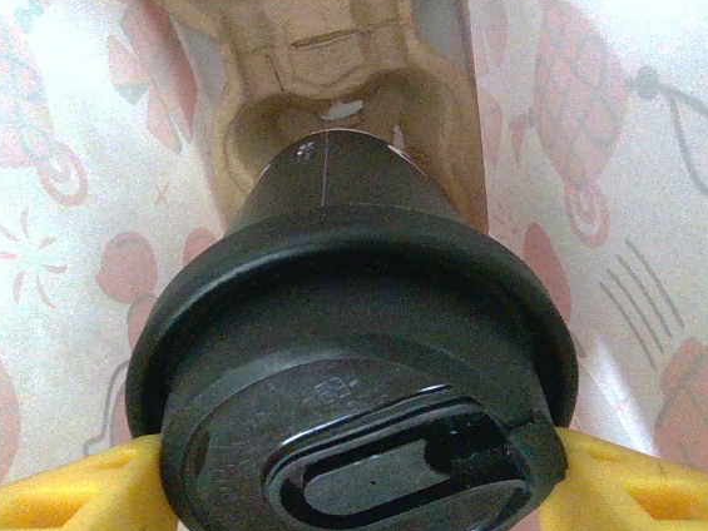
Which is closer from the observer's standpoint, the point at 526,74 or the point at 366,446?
the point at 366,446

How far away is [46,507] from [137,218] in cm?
9.0

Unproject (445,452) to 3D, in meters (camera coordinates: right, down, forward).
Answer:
(0.015, 0.031, 0.080)

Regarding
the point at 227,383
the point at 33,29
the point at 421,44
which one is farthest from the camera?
the point at 421,44

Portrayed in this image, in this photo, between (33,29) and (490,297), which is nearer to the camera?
(490,297)

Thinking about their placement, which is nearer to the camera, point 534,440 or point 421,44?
point 534,440

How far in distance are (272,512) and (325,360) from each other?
3.7 cm

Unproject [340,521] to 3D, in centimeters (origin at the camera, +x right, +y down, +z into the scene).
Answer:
(-0.3, 4.7, 8.9)

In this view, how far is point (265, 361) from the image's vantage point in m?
0.067

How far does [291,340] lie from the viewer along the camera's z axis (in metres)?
0.068

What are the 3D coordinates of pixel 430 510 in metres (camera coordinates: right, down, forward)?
(0.014, 0.044, 0.086)

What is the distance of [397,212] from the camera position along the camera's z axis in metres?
0.079

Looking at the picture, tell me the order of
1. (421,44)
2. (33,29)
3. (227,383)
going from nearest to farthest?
(227,383)
(33,29)
(421,44)

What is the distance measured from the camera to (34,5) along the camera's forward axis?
0.385 feet

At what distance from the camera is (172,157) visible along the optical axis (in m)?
0.168

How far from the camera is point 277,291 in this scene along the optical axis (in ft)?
0.249

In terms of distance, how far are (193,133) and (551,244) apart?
13.3 centimetres

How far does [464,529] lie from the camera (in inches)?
3.60

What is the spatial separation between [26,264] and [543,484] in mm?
109

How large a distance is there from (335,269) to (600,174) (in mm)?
66

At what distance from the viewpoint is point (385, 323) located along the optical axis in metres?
0.069

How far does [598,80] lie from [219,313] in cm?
8.5

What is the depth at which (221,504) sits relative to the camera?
8.3 centimetres
